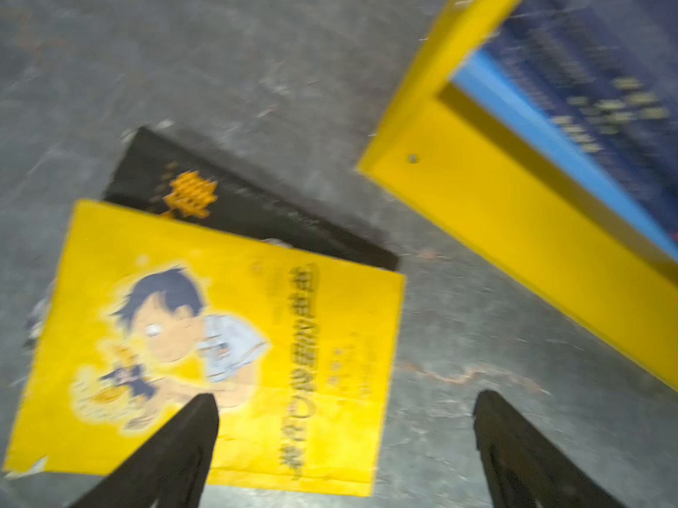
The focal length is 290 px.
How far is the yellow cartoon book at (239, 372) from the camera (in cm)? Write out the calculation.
Physical size: about 21.1 cm
Opposite edges: (43, 334), (385, 402)
Apparent size = sqrt((385 - 43)^2 + (402 - 334)^2) = 349 px
Depth = focal length * physical size / apparent size = 290 * 21.1 / 349 = 17.5 cm
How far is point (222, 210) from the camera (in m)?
0.208
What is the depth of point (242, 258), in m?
0.190
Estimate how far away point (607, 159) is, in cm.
15.1
